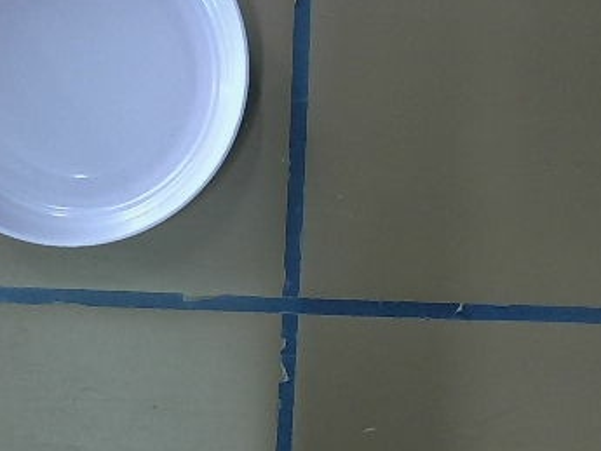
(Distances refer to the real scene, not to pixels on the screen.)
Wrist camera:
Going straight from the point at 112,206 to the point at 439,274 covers 199 mm.
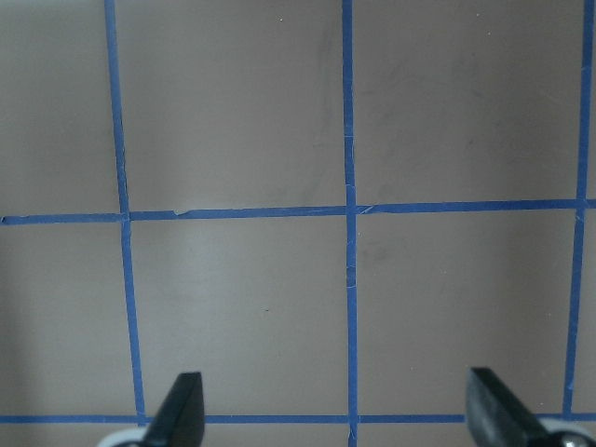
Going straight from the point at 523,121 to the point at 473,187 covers 82 mm.
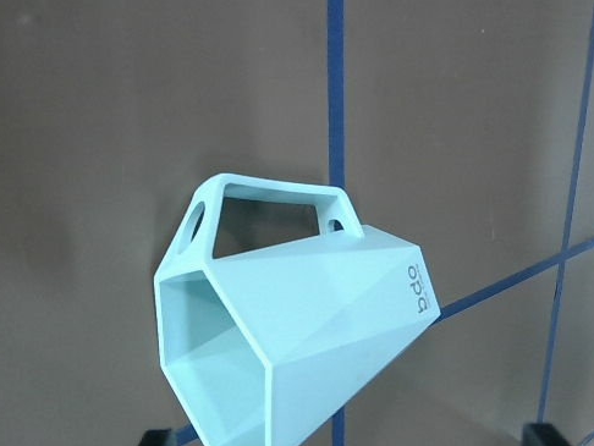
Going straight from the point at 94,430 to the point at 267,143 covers 143 mm.
